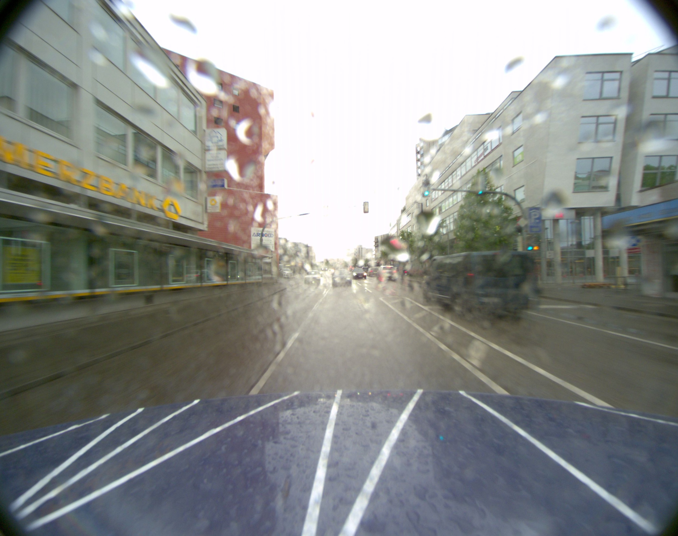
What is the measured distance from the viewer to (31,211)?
5.10m

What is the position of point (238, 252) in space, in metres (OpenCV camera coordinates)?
(-6.28, -1.11, 14.74)

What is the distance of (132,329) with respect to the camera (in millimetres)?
6795

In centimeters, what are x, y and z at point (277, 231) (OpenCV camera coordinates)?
(-862, -539, 3281)

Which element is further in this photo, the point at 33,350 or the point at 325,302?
the point at 325,302

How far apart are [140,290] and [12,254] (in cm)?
317

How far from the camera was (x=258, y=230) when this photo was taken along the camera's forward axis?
3138cm

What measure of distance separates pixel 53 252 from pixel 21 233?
0.74 meters

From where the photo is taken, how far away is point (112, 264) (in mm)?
7856

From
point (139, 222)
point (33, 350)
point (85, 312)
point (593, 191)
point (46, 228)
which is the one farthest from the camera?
point (593, 191)

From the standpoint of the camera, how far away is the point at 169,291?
9.87m

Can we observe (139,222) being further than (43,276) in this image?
Yes

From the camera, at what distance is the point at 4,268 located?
5414 mm

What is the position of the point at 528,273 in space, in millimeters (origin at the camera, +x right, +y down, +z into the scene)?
(4421, 67, 5593)

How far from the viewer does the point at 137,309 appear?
8.85 metres

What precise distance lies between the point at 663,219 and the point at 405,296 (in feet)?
30.1

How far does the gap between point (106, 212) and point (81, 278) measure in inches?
100

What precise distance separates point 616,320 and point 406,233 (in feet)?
176

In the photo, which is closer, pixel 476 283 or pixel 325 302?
pixel 476 283

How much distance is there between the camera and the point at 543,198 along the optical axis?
22304mm

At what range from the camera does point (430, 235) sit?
43218 mm

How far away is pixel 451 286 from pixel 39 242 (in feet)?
39.6

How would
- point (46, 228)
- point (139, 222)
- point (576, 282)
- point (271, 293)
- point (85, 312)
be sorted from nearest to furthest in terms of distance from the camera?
point (46, 228), point (85, 312), point (139, 222), point (271, 293), point (576, 282)
